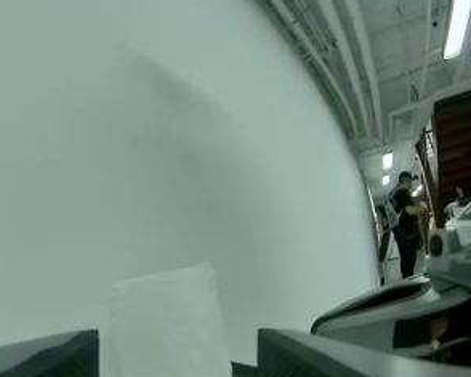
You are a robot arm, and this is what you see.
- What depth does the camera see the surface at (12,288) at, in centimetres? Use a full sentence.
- Along the camera's viewing axis, the surface at (12,288) is 10.3 cm out.
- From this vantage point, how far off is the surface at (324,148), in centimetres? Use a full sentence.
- Relative to the camera, the surface at (324,148) sits at a depth of 136.5 cm.
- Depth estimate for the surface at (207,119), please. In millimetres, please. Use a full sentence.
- Relative to the camera, the surface at (207,119) sits at a depth of 391 mm.
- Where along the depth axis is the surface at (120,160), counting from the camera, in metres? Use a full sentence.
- The distance between the lens and the surface at (120,160) is 0.217 m.
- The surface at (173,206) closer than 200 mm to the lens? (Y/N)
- N
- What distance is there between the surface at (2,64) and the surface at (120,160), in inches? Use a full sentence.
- Between the surface at (2,64) and the surface at (120,160), the distance is 5.6 in.
